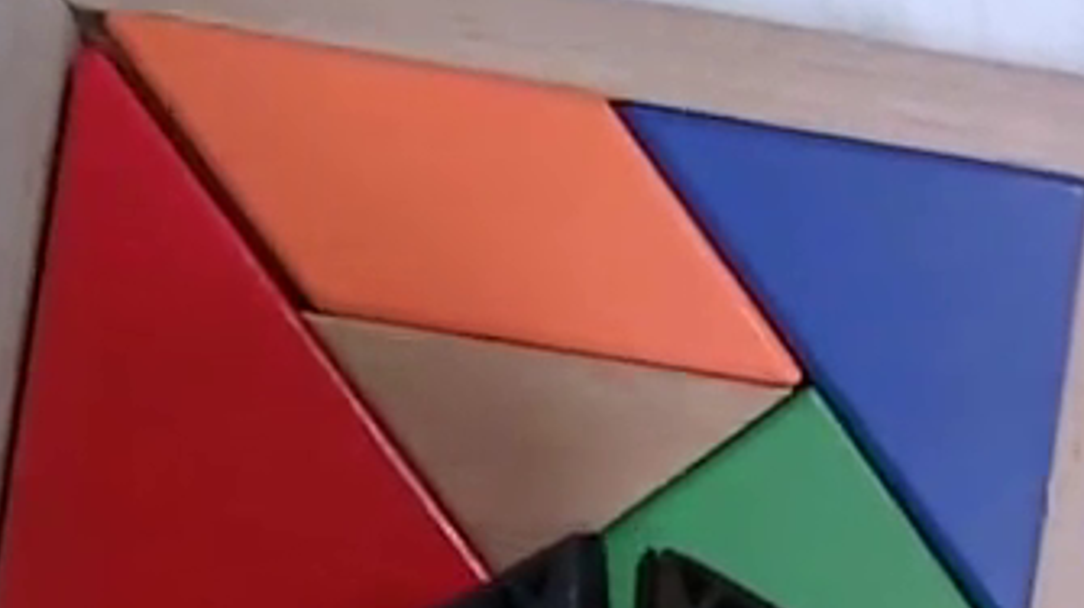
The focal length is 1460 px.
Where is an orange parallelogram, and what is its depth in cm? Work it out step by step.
Pixel: (444, 198)
Edge pixels: (430, 328), (474, 76)
Size in pixels = sqrt((474 - 430)^2 + (328 - 76)^2) = 256 px
Real size ≈ 2.5 cm
Distance from the camera = focal length * real size / size in pixels = 1460 * 2.5 / 256 = 14.3 cm
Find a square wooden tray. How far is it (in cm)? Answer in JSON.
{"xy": [593, 11], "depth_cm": 14.3}
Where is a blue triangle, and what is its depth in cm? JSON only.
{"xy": [914, 312], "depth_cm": 14.3}
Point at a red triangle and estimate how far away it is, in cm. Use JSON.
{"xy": [186, 525], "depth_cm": 14.3}
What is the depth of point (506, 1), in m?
0.143
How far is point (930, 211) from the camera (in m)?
0.144
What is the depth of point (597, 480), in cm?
14.3
